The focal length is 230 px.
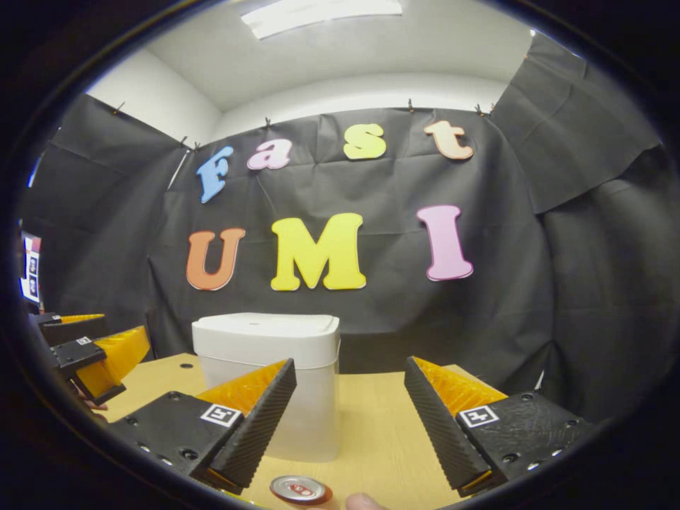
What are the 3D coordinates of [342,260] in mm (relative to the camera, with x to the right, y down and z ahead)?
(8, 20, 772)

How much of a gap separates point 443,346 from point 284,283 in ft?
2.006

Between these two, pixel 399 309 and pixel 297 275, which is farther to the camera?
pixel 297 275

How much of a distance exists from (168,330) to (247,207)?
0.787 m

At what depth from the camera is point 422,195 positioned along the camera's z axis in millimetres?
775

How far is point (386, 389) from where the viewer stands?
0.551m

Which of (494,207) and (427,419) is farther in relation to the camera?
(494,207)

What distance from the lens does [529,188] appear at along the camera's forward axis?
0.614 m

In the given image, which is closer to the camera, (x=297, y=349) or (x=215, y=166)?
(x=297, y=349)

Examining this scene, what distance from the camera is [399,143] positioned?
85.5cm

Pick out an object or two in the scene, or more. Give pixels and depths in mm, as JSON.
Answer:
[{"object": "bin", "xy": [314, 401], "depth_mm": 219}]

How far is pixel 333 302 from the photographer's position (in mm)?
747

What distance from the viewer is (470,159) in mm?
740

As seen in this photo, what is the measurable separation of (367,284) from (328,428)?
1.823 ft

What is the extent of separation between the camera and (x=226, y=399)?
0.266 ft

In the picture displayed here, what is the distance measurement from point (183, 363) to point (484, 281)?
1197mm

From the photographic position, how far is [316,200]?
0.847 m

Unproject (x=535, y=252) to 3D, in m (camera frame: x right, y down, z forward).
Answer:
(0.702, -0.020, 0.592)
